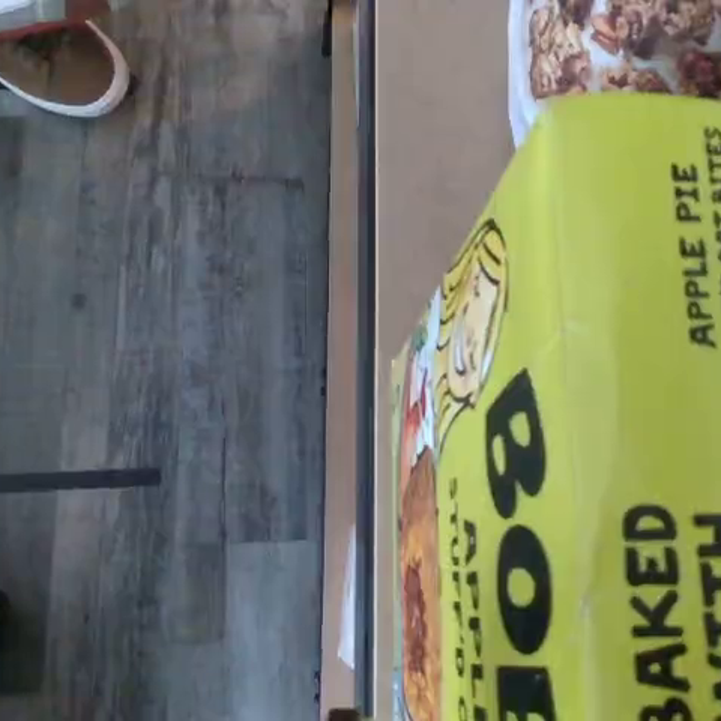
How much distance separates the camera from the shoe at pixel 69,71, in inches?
about 39.8 in
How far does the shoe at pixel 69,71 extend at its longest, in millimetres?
about 134 mm
